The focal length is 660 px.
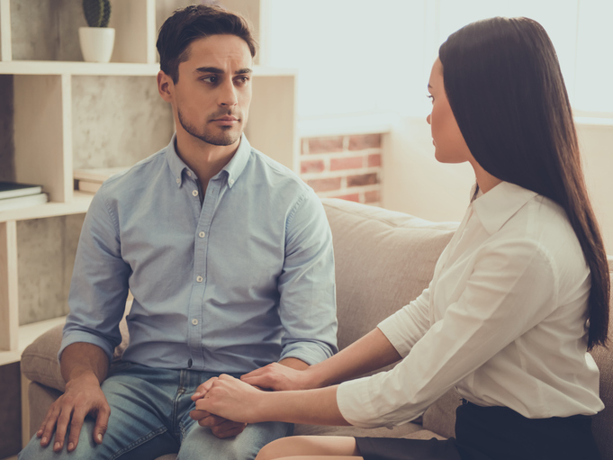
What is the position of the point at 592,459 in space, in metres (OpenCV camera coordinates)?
(0.48, 0.38, 1.11)

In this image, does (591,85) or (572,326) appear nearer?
(572,326)

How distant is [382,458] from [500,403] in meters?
0.22

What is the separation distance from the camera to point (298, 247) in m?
1.59

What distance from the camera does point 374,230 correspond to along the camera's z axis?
73.7 inches

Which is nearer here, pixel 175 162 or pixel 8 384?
pixel 175 162

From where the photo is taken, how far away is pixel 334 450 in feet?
3.79

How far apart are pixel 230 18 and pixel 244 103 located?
0.70 ft

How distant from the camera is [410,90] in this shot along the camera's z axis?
11.5 ft

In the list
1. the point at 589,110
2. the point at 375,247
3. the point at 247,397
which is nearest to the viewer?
the point at 247,397

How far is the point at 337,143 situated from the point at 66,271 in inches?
55.7

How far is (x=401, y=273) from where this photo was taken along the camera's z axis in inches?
67.2

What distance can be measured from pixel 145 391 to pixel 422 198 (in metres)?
2.09

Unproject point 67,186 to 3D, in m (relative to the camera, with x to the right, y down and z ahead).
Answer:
(-0.72, -0.13, 2.00)

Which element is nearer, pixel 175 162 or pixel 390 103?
pixel 175 162

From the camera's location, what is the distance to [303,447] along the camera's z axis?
1.18 metres

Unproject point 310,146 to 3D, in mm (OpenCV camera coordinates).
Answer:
(17, -390, 3094)

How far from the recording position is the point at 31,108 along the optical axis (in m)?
2.05

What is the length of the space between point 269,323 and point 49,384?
2.02ft

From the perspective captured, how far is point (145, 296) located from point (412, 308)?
0.65 meters

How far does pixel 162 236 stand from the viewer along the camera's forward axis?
1.60 m

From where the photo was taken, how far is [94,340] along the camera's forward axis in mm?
1597

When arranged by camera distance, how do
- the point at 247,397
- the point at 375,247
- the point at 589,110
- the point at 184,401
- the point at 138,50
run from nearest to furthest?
the point at 247,397 → the point at 184,401 → the point at 375,247 → the point at 138,50 → the point at 589,110
